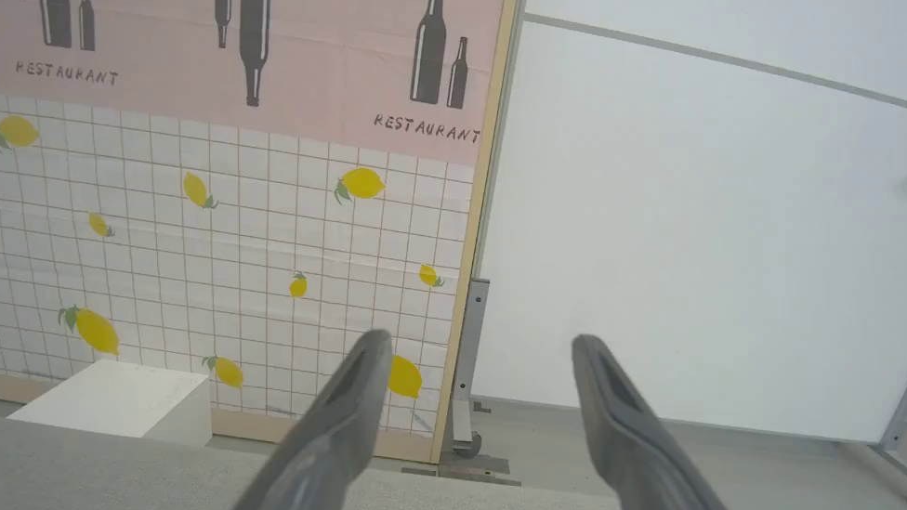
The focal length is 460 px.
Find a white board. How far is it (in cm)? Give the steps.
Position in the image: (744, 212)
Opposite edges: (707, 423), (776, 76)
Span in pixels = √((776 − 707)² + (423 − 76)²) = 354 px
True span ≈ 77.0 cm
Depth = focal length × true span / span in pixels = 460 × 77.0 / 354 = 100.1 cm
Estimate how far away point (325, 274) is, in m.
0.826
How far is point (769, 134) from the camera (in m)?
0.901
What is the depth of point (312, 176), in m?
0.773
